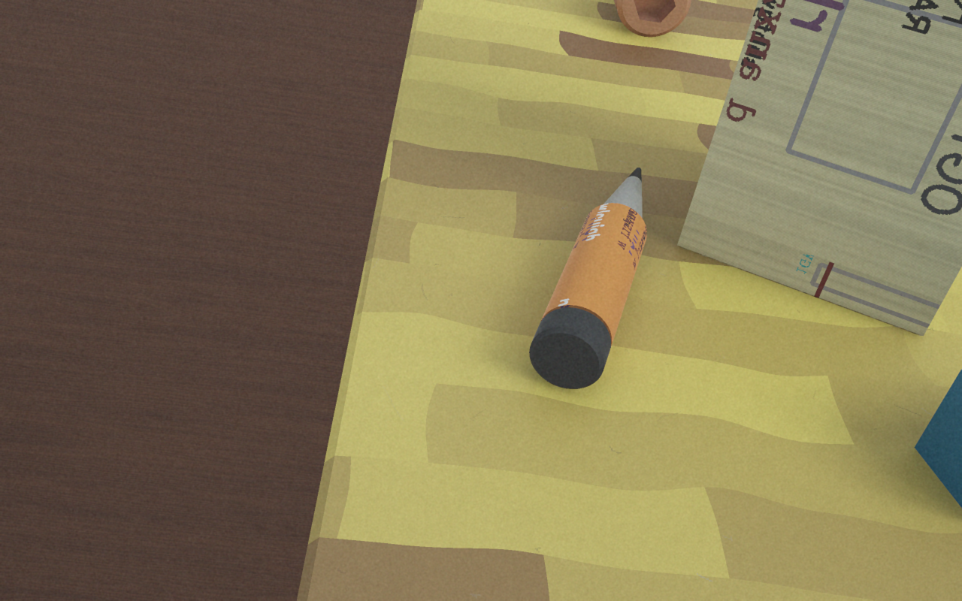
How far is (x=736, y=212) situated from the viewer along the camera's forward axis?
0.270 m

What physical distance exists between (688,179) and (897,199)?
0.264ft

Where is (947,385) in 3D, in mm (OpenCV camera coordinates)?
(120, 22, 250)

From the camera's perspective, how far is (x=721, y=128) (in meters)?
0.259

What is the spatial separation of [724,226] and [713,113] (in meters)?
0.103

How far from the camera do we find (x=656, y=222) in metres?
0.293

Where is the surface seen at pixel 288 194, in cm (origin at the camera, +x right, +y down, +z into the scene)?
(-37.9, -20.8, 190.7)

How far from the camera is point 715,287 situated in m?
0.270

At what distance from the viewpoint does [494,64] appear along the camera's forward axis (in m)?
0.368

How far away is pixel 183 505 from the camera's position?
1.277 metres

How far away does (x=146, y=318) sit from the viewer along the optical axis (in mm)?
1558

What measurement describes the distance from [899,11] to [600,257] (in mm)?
90

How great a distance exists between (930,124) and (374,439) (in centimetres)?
15.4

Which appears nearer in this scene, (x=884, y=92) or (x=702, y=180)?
(x=884, y=92)

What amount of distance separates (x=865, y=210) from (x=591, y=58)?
0.162 meters

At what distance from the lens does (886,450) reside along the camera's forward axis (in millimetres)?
227

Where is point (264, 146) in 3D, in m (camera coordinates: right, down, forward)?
(-0.456, -0.325, 2.042)

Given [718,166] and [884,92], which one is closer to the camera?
[884,92]

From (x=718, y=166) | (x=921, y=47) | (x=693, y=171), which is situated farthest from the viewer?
(x=693, y=171)

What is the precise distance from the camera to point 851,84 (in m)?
0.240

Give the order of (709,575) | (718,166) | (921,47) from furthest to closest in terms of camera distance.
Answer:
(718,166) > (921,47) > (709,575)

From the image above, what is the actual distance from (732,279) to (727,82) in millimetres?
143

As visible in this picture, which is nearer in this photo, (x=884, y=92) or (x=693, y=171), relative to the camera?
(x=884, y=92)
